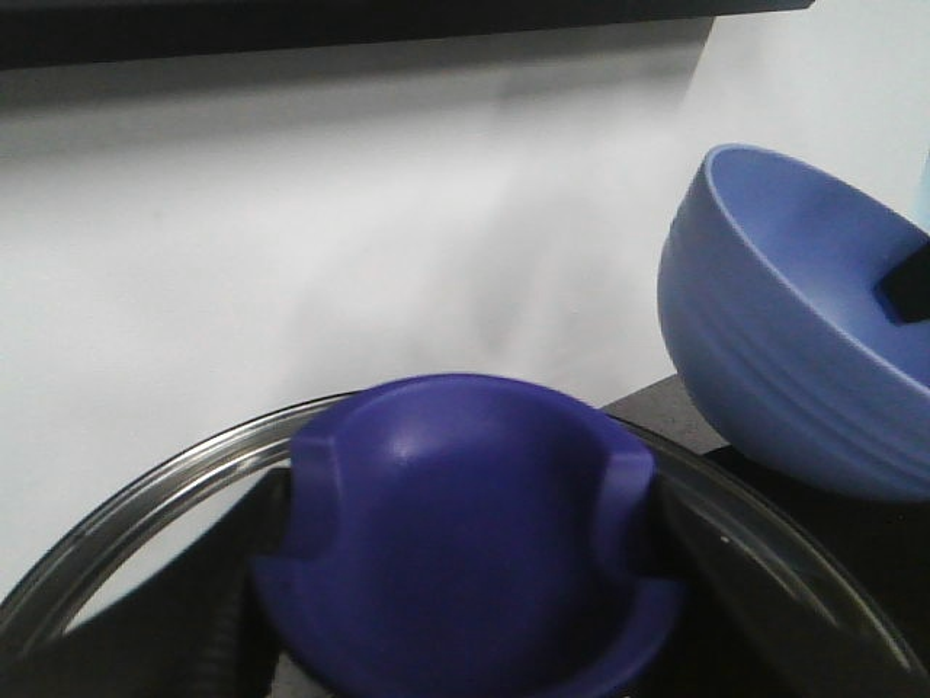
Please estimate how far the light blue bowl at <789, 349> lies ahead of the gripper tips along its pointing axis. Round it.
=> around 0.10 meters
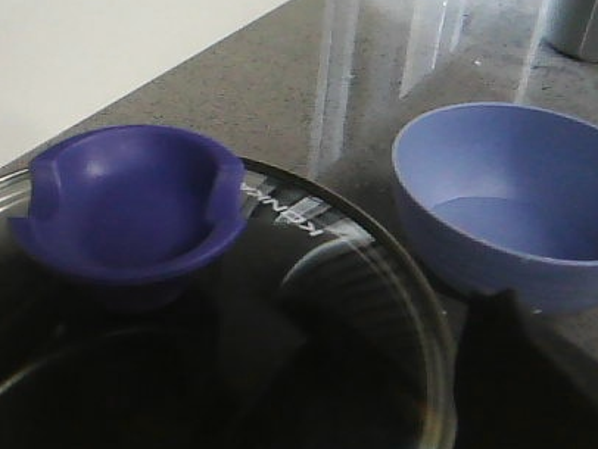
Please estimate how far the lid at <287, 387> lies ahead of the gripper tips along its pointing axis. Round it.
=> around 0.05 meters
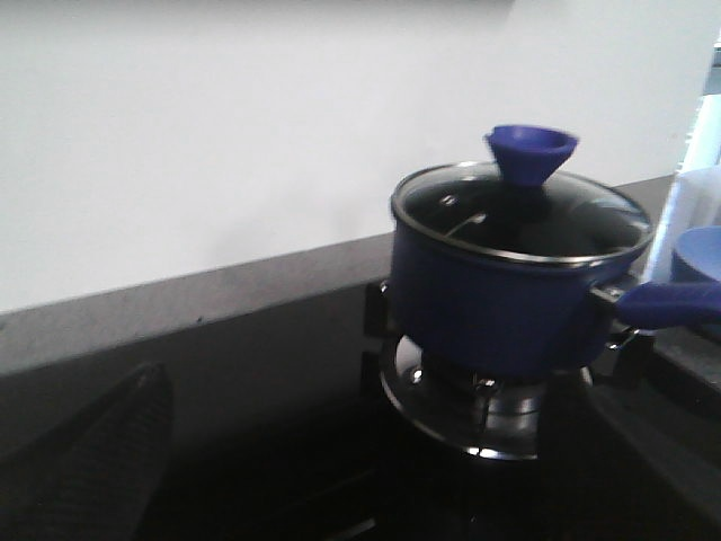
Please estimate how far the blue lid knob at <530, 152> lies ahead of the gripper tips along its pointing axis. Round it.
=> around 0.24 meters
